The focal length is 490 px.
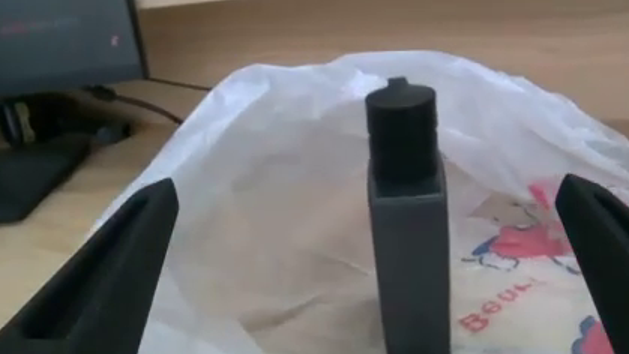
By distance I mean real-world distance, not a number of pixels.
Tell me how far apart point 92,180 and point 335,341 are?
366 millimetres

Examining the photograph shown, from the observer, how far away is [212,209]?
26.1cm

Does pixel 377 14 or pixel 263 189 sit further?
pixel 377 14

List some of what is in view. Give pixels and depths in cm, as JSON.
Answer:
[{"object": "bag", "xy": [261, 213], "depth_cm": 29.8}, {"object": "bottle", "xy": [404, 243], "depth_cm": 21.4}]

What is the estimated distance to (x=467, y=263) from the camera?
31.8 centimetres

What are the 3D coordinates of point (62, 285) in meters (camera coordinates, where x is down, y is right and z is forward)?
(0.019, -0.044, 0.086)

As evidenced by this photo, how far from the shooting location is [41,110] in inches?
25.10

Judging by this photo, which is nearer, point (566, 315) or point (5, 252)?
point (566, 315)

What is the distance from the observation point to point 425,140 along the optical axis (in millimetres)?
209

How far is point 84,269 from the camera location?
0.091 m

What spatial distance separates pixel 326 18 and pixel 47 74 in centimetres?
27.4

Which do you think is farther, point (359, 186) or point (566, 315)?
point (359, 186)

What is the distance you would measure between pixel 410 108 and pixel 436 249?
0.205ft

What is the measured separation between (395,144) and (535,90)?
0.550 ft

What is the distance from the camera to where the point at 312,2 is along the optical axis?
20.38 inches

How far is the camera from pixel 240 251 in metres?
0.281

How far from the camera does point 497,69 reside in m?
0.499

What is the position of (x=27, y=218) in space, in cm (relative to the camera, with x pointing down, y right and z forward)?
(4.0, -27.2, 47.5)
